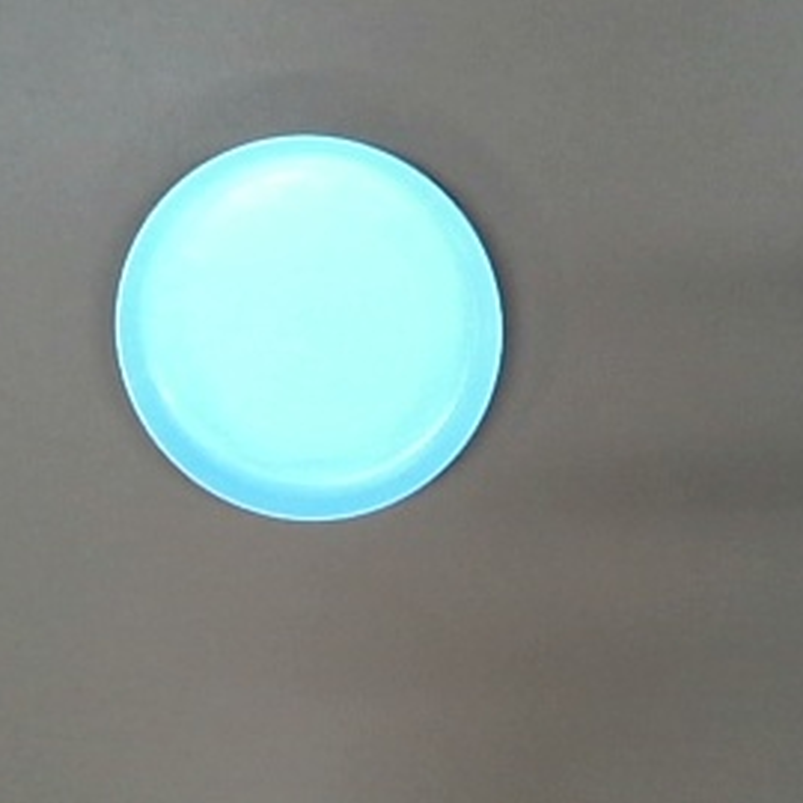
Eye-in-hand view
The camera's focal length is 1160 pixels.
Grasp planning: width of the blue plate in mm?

185 millimetres.

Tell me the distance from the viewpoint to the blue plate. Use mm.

562 millimetres.

